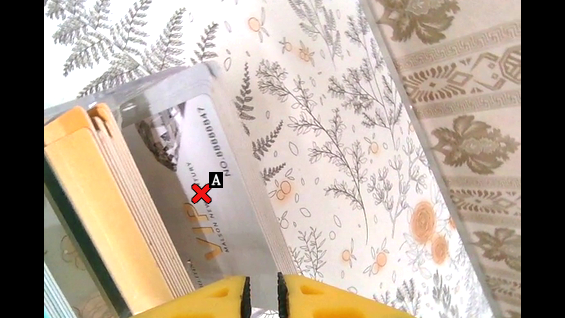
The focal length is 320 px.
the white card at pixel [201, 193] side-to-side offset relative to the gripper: Left 2.3 cm
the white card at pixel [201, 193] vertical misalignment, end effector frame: Up 1.3 cm
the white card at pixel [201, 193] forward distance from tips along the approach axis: 3.5 cm
